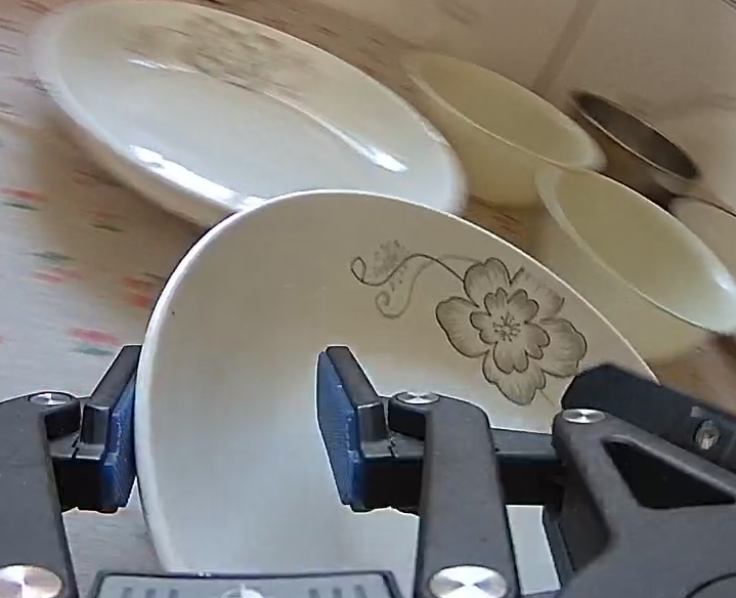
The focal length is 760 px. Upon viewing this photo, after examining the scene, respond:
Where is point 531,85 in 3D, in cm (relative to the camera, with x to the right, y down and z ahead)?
(11.6, -14.5, 51.4)

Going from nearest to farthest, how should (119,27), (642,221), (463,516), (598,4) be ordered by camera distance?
1. (463,516)
2. (119,27)
3. (642,221)
4. (598,4)

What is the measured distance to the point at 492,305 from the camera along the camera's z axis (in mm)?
205

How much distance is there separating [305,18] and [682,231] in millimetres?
273

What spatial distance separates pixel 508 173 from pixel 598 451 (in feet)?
0.922

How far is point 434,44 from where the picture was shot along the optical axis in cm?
49.8

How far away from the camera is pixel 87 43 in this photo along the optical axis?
11.63 inches

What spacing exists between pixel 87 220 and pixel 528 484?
0.181 metres

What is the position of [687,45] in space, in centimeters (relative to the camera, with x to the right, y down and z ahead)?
(23.1, -17.0, 49.2)

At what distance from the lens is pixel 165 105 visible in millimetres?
310

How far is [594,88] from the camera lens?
51.5cm

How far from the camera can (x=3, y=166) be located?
235 mm

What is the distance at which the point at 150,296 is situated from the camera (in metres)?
0.224

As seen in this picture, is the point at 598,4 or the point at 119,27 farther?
the point at 598,4

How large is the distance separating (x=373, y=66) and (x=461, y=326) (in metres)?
0.299

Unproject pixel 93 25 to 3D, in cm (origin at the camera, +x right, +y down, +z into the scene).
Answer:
(-11.7, -11.7, 30.1)

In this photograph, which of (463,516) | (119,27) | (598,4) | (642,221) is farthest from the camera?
(598,4)

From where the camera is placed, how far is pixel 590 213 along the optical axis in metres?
0.365

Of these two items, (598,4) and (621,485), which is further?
(598,4)

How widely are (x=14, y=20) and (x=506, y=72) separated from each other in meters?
0.326

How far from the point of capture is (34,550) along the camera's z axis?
0.067 m

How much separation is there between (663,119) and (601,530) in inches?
20.18

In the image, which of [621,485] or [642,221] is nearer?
[621,485]
